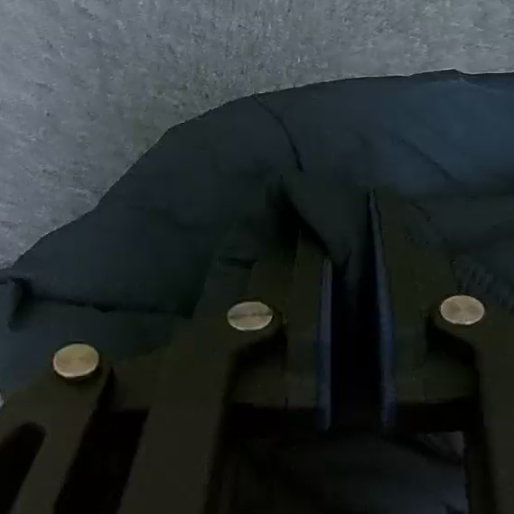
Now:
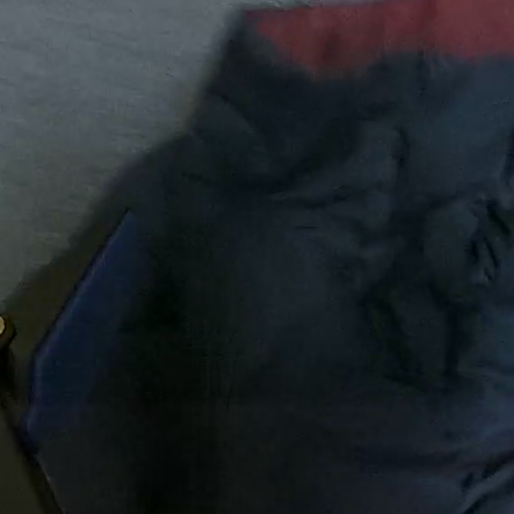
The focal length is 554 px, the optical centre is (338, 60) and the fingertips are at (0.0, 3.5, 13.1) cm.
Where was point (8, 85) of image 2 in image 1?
[63, 21]
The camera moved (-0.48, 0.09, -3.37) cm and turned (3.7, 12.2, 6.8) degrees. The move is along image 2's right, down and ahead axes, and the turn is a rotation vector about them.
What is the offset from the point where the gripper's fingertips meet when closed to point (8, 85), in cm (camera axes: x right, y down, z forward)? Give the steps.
Same point in image 1: (63, 21)
Lens distortion: too large to triangulate
Depth ≈ 18.6 cm
Right of the camera ≈ -12.7 cm
Down from the camera ≈ 1.0 cm
Offset = (right, down, depth) − fingertips = (-12.7, 1.0, 18.6) − (0.0, 3.5, 13.1) = (-12.7, -2.5, 5.5) cm
Would the fingertips close on that exact spot? no
